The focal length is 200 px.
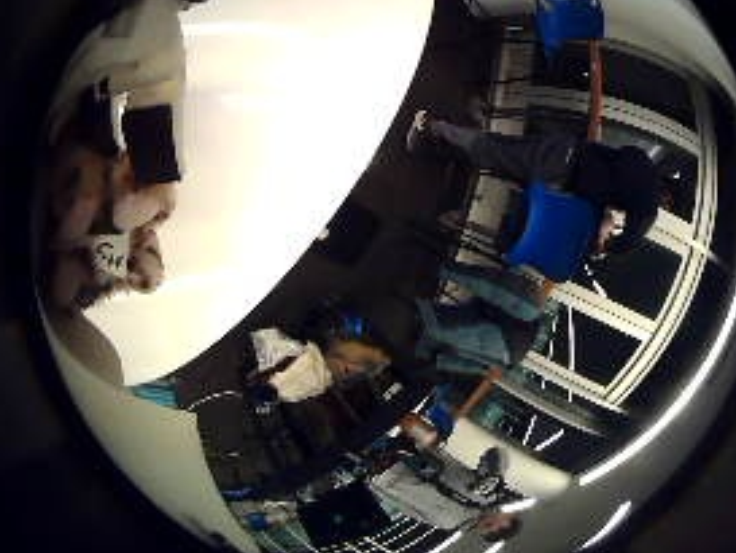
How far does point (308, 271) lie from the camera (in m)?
1.142

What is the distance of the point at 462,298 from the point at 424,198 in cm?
136.5

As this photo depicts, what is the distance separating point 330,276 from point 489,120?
216.0 cm

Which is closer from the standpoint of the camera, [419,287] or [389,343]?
[389,343]

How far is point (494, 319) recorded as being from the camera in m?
1.048

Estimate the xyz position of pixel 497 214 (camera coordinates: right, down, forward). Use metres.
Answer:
(1.464, -0.647, 1.929)

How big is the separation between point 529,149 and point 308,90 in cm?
112.6

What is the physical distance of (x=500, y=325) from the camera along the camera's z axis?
3.270ft

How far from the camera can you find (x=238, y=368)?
111.1 cm

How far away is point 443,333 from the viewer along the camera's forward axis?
1.012m

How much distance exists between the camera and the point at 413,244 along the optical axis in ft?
5.289

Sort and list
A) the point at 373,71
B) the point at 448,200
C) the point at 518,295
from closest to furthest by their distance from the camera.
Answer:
the point at 373,71
the point at 518,295
the point at 448,200

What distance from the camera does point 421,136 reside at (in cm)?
112.5

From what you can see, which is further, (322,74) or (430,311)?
(430,311)

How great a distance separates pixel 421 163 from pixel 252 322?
150.0 centimetres

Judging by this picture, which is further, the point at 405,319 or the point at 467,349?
the point at 405,319

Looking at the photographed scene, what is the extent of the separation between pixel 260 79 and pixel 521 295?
123.3cm

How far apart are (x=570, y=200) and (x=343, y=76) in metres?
1.124

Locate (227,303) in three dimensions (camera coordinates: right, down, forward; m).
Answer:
(-0.165, 0.039, 0.219)

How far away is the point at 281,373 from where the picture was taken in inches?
38.55

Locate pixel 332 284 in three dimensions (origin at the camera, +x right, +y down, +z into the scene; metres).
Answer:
(-0.220, 0.055, 1.293)

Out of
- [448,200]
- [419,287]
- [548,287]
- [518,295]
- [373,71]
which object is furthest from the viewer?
[419,287]

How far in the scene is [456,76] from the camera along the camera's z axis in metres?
1.014
